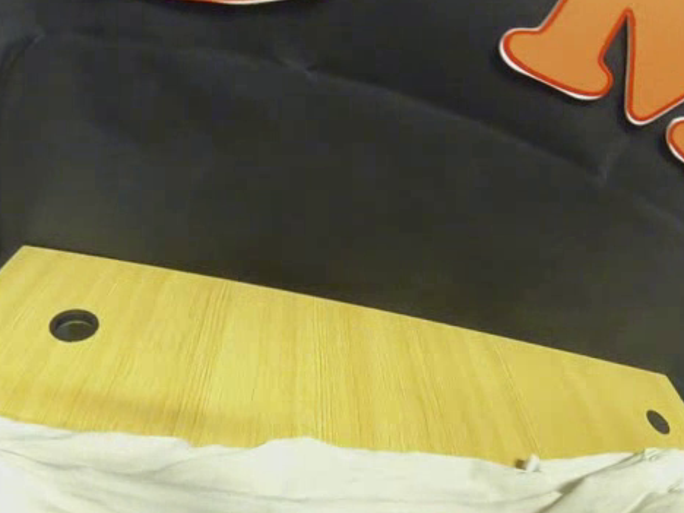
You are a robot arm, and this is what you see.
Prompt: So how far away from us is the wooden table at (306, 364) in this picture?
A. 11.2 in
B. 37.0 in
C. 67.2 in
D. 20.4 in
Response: D

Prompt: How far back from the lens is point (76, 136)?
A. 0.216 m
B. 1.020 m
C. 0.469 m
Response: C

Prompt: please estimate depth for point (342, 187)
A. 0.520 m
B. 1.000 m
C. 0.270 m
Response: A

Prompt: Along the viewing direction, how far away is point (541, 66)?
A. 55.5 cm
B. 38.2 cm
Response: B

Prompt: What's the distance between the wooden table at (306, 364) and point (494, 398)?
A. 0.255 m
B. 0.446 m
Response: A

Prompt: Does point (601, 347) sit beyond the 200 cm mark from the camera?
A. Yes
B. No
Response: B

